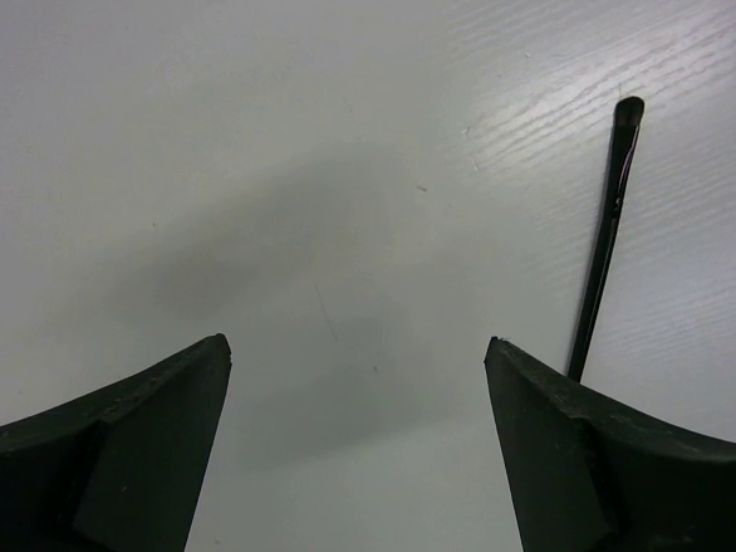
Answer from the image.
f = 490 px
The spot at (515, 299) and the spot at (584, 423): which of them is farther from the lens? the spot at (515, 299)
At what distance from the camera does the spot at (3, 225) appear? (in inches) 10.2 inches
Tell me how far into the scene the spot at (583, 328) sits, measured from the camera. (in inches) 9.1 inches
Report the depth difference of the spot at (278, 346) with respect to the spot at (123, 541). (in inches) 6.5 inches
Range to the spot at (565, 135)? (in inches) 8.5 inches
